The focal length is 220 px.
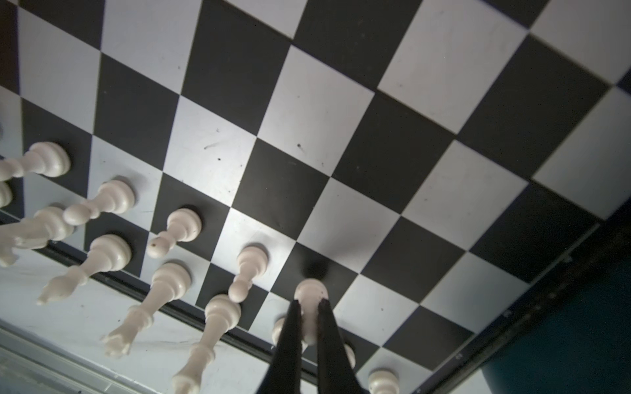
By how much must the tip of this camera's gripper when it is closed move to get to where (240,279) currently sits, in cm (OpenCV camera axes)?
(-2.9, -1.2, 0.4)

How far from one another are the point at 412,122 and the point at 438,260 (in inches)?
2.47

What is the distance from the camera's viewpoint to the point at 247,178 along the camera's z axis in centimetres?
10.2

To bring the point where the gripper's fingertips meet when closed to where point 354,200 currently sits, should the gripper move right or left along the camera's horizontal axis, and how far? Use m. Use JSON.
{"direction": "right", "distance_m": 0.022}

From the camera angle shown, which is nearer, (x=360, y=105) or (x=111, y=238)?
(x=360, y=105)

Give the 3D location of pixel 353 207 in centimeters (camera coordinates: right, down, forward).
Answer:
(2.1, 0.9, 10.0)

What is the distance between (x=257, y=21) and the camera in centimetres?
8.1

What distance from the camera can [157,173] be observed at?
0.106 metres

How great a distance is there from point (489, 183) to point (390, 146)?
0.043m

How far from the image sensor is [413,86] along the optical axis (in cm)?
8.2

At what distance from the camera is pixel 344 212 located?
0.102 meters

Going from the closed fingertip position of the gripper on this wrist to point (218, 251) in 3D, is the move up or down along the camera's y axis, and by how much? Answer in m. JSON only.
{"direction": "up", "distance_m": 0.018}

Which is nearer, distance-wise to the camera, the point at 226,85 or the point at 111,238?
the point at 226,85

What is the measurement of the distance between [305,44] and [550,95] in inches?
3.53

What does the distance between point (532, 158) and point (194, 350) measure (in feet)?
0.539

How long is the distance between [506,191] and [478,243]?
24 millimetres

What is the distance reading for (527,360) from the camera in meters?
0.106

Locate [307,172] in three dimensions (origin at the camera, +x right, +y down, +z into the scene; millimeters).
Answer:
(0, -6, 97)

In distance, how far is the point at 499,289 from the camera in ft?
0.349

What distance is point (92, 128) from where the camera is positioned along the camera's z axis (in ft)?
0.336

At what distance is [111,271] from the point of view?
0.132 m

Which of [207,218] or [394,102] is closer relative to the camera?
[394,102]

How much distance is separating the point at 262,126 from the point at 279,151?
0.012 m

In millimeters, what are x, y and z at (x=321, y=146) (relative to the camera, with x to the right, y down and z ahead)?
(6, -16, 93)

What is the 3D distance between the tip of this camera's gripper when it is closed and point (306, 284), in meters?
0.012
